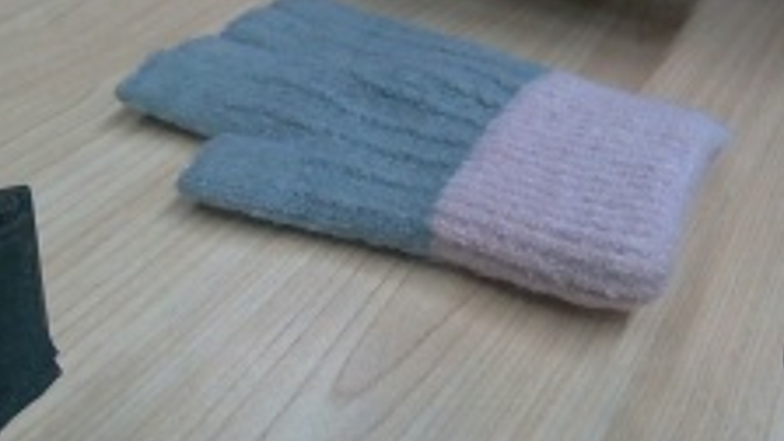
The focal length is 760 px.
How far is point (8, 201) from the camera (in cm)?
8.5
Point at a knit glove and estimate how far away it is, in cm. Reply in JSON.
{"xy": [400, 141], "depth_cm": 20.1}
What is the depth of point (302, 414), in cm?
15.0
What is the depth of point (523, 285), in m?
0.171
